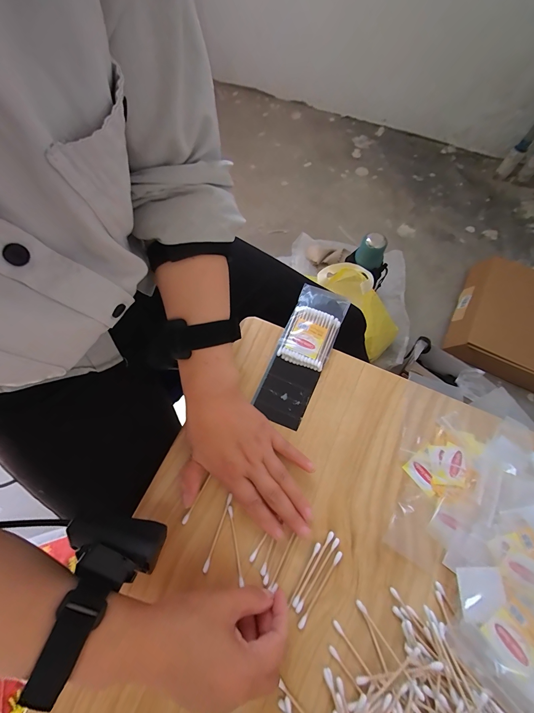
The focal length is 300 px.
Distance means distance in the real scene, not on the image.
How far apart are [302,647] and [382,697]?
0.070 m

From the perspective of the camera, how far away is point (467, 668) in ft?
0.818

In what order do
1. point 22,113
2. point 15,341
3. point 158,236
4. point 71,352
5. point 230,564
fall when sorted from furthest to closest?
point 230,564
point 158,236
point 71,352
point 15,341
point 22,113

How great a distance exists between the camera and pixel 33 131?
0.439 ft

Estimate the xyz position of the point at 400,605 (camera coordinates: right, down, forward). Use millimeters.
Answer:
(122, 229, 271)

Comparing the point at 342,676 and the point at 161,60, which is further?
the point at 342,676

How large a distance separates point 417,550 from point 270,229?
1.121m

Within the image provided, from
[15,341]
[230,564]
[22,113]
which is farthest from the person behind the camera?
[230,564]

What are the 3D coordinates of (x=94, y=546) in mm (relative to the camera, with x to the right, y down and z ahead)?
(-126, 138, 215)

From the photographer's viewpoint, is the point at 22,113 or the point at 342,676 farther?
the point at 342,676

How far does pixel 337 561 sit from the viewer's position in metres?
0.284

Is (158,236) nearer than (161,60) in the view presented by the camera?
No

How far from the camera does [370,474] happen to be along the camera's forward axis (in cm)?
31.4

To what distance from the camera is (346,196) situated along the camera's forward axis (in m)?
1.246

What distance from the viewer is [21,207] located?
0.532 ft

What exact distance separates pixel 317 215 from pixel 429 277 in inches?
19.25

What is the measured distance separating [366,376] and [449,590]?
216 millimetres

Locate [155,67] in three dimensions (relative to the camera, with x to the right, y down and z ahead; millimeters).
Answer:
(-68, -176, 179)

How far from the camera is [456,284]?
1065 mm

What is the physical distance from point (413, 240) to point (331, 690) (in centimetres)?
120.7

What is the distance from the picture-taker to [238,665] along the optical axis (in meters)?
0.204

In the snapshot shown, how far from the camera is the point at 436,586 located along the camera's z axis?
0.909ft

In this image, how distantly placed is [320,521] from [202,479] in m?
0.127
